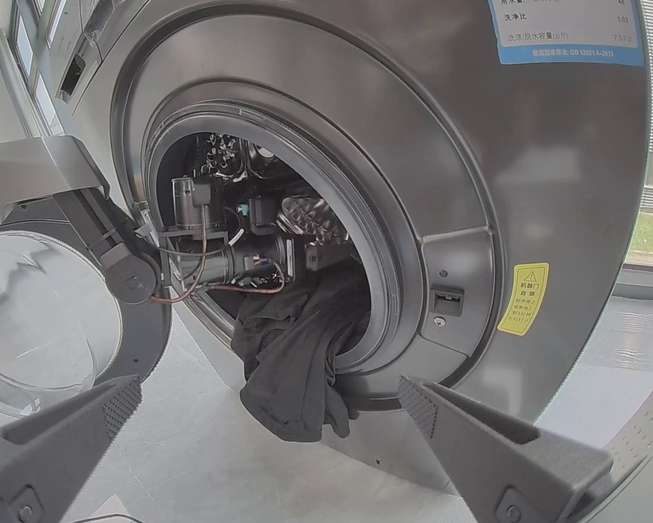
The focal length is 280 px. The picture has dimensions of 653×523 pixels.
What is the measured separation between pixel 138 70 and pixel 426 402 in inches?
12.11

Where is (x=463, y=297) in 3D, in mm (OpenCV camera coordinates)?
(89, 23, 176)

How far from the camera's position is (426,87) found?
112mm

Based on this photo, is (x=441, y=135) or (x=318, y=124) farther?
(x=318, y=124)

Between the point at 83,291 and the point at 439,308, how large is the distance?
440 millimetres

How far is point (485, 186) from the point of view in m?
0.13

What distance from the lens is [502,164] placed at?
117 millimetres

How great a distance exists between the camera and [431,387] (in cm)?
9.3

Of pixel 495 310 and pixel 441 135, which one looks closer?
pixel 441 135

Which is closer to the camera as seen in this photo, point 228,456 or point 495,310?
point 495,310

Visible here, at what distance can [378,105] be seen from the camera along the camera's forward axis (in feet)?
0.42

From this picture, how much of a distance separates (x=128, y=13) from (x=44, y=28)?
2.76 metres

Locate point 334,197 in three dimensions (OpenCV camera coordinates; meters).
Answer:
(0.006, -0.041, 0.175)

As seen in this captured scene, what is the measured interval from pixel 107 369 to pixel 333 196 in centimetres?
47.5

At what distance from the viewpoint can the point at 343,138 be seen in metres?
0.15

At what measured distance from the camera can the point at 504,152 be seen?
0.372 ft

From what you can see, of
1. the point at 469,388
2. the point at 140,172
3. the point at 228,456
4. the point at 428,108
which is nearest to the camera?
the point at 428,108

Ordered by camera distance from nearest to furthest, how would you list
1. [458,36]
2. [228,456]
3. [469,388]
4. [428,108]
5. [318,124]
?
[458,36] < [428,108] < [318,124] < [469,388] < [228,456]

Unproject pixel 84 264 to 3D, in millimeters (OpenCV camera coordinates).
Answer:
(-339, 10, 295)

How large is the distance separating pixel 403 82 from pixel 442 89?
0.02 m

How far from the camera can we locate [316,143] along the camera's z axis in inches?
6.33

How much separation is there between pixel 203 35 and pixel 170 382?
34.38 inches

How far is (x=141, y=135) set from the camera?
235mm
